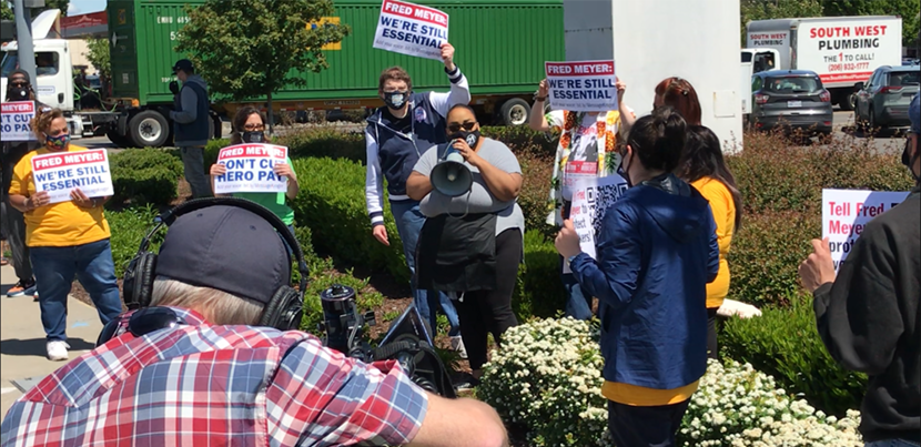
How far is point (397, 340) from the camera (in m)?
2.219
